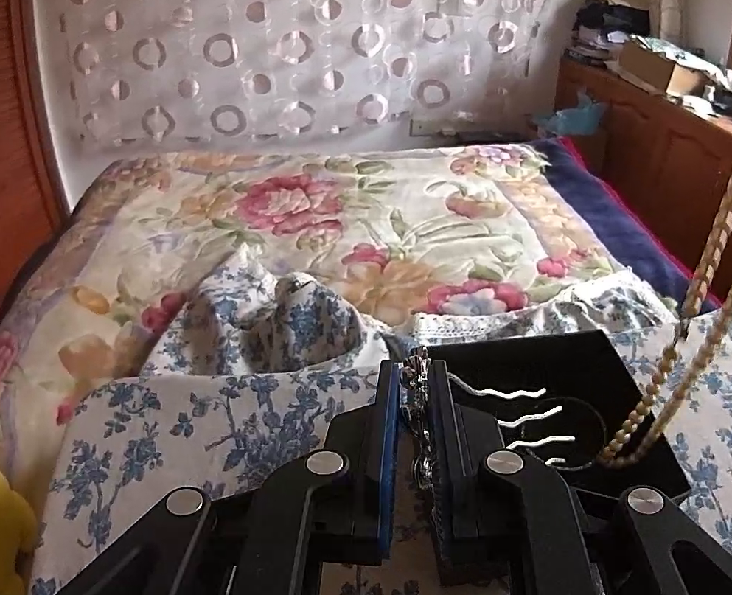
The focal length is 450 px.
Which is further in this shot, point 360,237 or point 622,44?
point 622,44

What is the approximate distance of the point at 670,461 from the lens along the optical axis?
0.187m

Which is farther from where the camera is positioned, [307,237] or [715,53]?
[715,53]

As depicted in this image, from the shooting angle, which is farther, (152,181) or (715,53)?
(715,53)

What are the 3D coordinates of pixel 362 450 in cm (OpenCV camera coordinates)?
(-0.1, 3.1, 8.9)

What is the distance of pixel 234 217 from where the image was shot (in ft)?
3.443

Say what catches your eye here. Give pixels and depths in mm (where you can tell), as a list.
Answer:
- box (562, 371): 271 mm
- silver chain (414, 386)

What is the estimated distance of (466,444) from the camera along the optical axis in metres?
0.088

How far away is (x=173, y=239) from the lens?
0.957 metres

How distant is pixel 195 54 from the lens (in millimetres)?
1633

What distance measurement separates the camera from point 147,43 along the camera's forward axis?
155.5cm

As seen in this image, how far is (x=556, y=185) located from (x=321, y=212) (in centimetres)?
67.4

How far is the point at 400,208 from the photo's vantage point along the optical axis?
108.0cm

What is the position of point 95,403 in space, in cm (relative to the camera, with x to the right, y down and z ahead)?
(-20.2, 8.2, 28.9)

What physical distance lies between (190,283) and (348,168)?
23.57 inches

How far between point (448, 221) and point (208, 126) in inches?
53.41

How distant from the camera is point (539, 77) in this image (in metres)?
1.890

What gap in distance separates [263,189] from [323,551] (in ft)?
3.814
